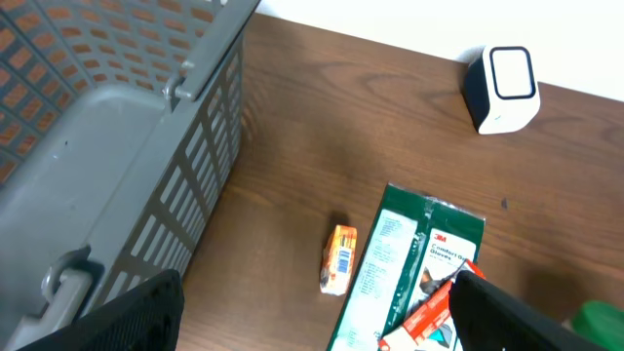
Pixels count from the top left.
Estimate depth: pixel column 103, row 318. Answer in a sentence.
Pixel column 103, row 318 lies at roughly 65 millimetres from the camera.

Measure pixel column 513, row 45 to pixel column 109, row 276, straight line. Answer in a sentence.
The 3D distance between pixel column 513, row 45 and pixel column 109, row 276 comes to 587 millimetres.

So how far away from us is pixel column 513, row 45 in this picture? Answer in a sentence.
The estimated depth of pixel column 513, row 45 from the camera is 488 millimetres.

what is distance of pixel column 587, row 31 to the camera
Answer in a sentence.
The depth at pixel column 587, row 31 is 491 millimetres.

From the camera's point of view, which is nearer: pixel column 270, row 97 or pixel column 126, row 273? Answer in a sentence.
Comparing pixel column 270, row 97 with pixel column 126, row 273, the nearer to the camera is pixel column 126, row 273.

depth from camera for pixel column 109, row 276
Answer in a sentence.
As far as I can tell, pixel column 109, row 276 is 136 millimetres from the camera.

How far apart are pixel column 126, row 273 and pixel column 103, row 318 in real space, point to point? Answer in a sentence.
Pixel column 126, row 273 and pixel column 103, row 318 are 141 millimetres apart.

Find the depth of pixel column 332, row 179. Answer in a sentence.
Pixel column 332, row 179 lies at roughly 458 millimetres from the camera.

